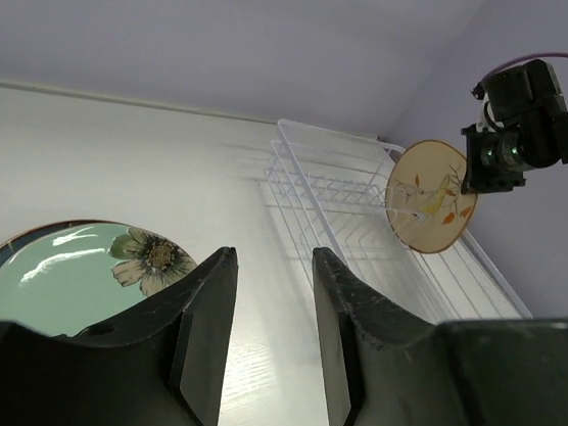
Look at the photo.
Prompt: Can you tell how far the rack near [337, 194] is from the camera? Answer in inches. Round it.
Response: about 31 inches

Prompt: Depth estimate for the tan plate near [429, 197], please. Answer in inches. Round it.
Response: about 27 inches

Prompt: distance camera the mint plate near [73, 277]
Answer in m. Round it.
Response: about 0.39 metres

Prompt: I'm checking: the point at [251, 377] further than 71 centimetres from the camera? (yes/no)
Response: no

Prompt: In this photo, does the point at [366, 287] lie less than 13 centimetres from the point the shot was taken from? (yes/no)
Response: yes

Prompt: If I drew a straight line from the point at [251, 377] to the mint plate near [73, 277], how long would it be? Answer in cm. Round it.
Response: about 21 centimetres

